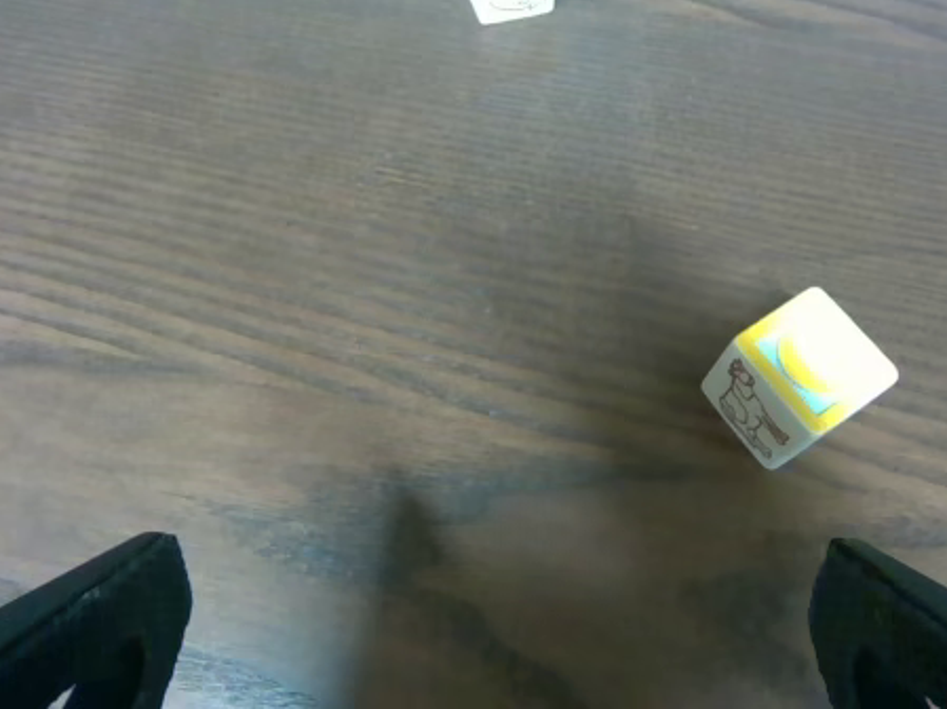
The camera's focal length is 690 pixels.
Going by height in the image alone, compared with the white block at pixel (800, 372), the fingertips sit lower.
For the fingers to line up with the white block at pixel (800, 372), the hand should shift 74 mm right.
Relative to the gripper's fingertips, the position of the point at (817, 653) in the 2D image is lower.
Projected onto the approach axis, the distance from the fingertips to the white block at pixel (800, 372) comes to 71 mm.
